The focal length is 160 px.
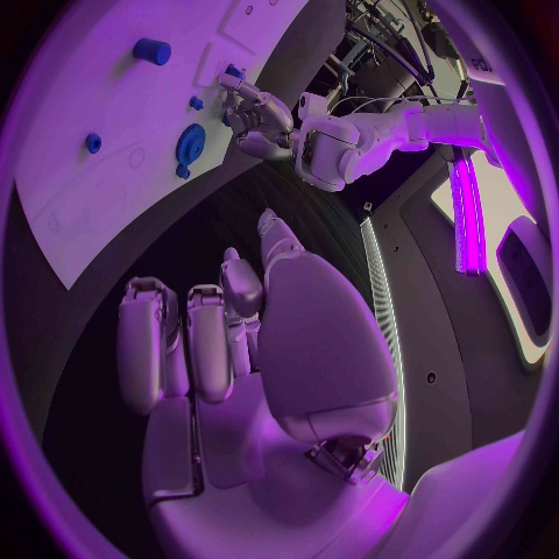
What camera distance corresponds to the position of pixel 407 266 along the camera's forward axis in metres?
1.476

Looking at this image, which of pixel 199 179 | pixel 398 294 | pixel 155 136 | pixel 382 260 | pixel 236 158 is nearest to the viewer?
pixel 155 136

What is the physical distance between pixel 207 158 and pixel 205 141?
0.052 meters

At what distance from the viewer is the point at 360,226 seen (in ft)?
8.702

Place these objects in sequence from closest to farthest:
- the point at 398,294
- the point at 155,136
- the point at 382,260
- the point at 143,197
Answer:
the point at 155,136, the point at 143,197, the point at 398,294, the point at 382,260

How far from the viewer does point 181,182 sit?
0.262 m

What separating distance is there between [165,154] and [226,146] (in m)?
0.198

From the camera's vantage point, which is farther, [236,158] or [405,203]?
[405,203]

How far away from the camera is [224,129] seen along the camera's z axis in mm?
276

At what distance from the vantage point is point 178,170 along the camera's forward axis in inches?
8.85

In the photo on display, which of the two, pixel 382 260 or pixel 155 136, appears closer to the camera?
pixel 155 136

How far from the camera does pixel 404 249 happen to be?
62.94 inches

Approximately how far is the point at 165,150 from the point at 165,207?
0.128 metres

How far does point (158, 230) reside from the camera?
11.61 inches

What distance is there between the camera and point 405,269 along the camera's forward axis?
1.477m

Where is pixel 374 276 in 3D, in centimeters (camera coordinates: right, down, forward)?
(136.6, -2.2, 190.4)

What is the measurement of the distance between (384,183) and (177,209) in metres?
3.200

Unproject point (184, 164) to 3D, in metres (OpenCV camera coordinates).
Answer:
(-0.157, -0.159, 0.220)

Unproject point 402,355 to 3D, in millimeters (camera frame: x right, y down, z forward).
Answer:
(1162, 564, 1086)

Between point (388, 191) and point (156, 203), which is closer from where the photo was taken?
point (156, 203)

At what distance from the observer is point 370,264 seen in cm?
206.8

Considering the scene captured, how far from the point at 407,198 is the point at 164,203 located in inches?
118.42

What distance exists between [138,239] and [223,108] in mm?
260
